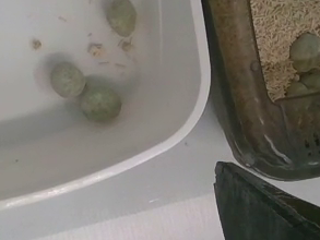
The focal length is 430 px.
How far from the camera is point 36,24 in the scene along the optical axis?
355 millimetres

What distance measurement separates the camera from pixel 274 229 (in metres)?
0.11

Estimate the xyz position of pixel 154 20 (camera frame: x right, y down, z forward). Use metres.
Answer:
(-0.006, -0.086, 0.371)

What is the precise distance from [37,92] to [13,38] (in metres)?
0.05

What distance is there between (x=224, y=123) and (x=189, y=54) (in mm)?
76

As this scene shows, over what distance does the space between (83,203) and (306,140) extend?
20.0cm

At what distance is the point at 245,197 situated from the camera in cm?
12.4

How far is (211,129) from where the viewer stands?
424 mm

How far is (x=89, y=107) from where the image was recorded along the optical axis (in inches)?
14.18

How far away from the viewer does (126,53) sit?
38.5 centimetres

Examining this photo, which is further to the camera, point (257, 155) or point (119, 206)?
point (119, 206)

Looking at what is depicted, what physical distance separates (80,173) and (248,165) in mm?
148

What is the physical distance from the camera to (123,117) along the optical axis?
37.8 cm

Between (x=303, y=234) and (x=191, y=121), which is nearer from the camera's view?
(x=303, y=234)

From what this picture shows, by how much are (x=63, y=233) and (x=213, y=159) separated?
0.16m

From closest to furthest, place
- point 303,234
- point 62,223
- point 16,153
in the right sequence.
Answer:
1. point 303,234
2. point 16,153
3. point 62,223

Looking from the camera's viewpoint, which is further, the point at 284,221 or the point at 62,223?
the point at 62,223

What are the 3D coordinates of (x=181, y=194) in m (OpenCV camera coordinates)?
(0.020, 0.073, 0.421)

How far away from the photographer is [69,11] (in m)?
0.36

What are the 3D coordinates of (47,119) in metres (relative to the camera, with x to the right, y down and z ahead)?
(-0.100, 0.000, 0.366)

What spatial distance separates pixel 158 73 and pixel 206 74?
63 millimetres

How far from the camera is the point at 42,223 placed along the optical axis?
376 mm

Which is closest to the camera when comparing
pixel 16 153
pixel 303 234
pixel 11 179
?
pixel 303 234
